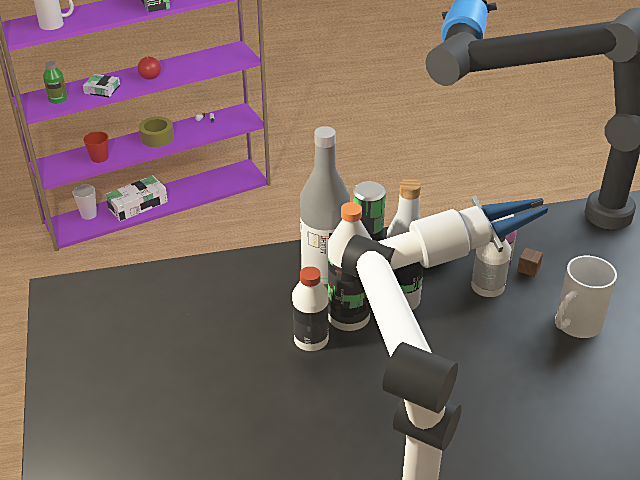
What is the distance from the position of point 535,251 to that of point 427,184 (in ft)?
5.481

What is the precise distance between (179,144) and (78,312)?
1.533 meters

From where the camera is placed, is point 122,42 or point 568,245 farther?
point 122,42

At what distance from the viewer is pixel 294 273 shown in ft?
4.905

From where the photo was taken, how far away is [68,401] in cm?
128.6

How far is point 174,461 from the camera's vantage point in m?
1.206

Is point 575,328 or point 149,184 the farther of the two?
point 149,184

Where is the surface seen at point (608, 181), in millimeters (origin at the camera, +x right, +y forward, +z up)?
(499, 1543, 101)

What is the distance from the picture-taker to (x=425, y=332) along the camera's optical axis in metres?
1.389

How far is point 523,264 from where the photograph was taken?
4.858ft

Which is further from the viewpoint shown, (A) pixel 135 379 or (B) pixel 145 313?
(B) pixel 145 313

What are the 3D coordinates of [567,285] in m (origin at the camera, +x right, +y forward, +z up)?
(0.373, 1.345, -0.069)

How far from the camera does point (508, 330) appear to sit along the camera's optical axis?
4.566 feet

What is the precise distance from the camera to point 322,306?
1.309m

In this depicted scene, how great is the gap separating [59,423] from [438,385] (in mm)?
613

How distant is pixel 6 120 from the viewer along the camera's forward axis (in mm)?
3476

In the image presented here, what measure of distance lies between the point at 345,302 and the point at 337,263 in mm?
75
